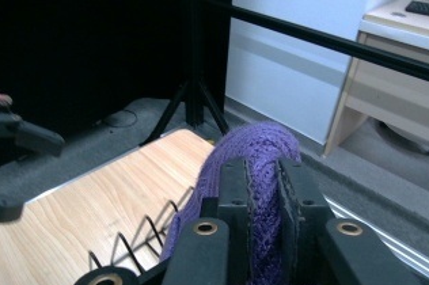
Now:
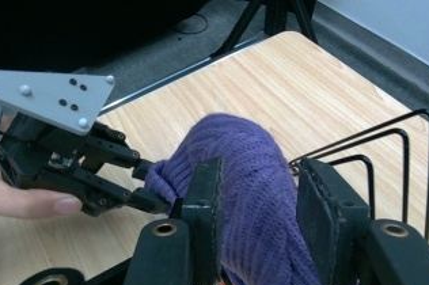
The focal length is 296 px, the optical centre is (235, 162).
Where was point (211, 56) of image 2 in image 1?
[139, 145]
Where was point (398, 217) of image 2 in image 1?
hidden
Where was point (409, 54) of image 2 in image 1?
[301, 134]
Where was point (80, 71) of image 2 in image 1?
[10, 164]
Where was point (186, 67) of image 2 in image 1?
[118, 155]
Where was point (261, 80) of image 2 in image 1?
[161, 167]
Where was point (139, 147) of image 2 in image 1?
[65, 223]
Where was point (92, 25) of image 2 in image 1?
hidden
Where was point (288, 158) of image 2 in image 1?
hidden
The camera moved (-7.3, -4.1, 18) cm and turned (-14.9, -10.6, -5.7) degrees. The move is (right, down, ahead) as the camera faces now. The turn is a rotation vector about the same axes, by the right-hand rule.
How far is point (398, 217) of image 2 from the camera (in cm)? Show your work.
Match in image 1: hidden, so can't triangulate
Depth ≈ 32.5 cm
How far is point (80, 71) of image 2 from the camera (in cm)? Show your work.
Match in image 1: (10, 164)
Lens distortion: small
Without the rotation = (10, 164) rotated by (14.9, 10.6, 5.7) degrees = (84, 71)
Parallax in x = 84 − 80 = 4 px, too small to triangulate
Depth ≈ 140.1 cm
